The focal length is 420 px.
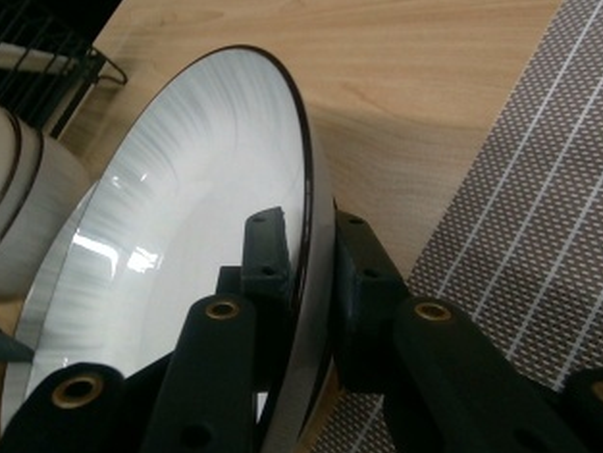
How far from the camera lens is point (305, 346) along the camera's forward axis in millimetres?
79

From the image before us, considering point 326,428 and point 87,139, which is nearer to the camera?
point 326,428

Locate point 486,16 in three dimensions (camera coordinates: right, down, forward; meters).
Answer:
(0.078, -0.090, 0.186)

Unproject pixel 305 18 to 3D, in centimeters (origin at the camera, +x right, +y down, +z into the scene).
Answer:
(0.2, -12.7, 25.7)

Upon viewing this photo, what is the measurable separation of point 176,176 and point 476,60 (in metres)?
0.141

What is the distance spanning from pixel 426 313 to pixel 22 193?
0.715 ft

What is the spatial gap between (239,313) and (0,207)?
0.630 ft

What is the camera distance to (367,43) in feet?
0.715

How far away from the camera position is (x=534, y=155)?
0.490ft

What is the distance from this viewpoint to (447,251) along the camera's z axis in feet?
0.490

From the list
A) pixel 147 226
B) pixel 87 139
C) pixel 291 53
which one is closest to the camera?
pixel 147 226

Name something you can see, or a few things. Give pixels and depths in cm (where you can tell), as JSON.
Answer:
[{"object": "table", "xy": [432, 83], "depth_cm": 18.5}, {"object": "plate", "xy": [182, 236]}]

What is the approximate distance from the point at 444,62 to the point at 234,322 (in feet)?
0.537

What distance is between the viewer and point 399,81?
0.195 m

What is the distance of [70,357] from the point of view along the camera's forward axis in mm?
189

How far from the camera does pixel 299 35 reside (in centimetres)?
25.2

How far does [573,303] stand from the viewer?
0.125 meters

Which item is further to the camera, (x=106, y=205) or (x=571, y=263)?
(x=106, y=205)
